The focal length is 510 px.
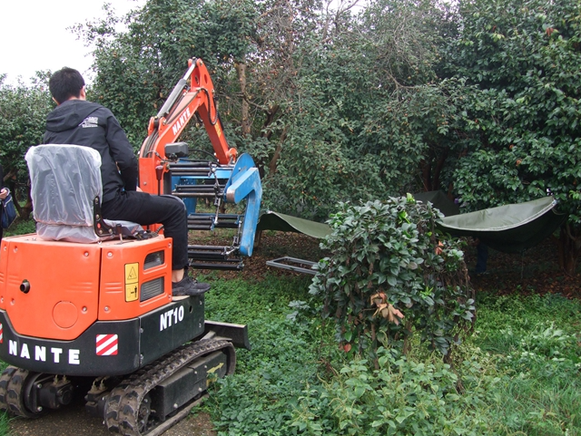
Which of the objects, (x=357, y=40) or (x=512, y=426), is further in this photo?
(x=357, y=40)

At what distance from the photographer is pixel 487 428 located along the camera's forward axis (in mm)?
2982

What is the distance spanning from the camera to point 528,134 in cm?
727

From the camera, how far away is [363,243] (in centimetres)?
327

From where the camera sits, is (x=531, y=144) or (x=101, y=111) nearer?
(x=101, y=111)

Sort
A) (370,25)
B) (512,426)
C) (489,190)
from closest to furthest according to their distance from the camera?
(512,426) → (489,190) → (370,25)

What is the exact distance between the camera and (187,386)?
384 centimetres

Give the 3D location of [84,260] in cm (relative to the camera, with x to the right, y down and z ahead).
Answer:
(-128, 27, 318)

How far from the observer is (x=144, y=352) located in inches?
133

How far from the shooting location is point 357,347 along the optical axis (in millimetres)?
3438

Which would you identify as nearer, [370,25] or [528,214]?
[528,214]

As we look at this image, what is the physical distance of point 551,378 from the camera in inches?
163

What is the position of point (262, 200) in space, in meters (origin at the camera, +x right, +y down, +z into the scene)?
(-0.44, -0.27, 8.11)

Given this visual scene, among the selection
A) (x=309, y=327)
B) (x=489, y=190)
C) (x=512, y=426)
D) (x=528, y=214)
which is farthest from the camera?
(x=489, y=190)

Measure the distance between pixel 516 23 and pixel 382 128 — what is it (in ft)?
8.13

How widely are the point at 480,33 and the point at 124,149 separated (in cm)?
640

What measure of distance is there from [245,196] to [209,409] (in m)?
1.88

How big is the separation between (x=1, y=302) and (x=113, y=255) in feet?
3.04

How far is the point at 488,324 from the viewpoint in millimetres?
5910

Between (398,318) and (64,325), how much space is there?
211cm

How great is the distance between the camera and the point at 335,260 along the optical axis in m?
3.46

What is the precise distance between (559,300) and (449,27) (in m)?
5.07

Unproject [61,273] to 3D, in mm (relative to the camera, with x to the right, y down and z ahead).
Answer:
(-1439, 348, 3193)
